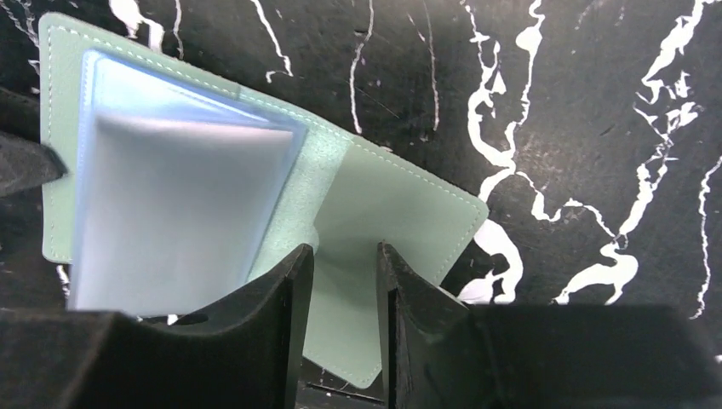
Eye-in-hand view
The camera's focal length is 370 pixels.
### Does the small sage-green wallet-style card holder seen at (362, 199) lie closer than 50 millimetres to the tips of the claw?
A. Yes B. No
A

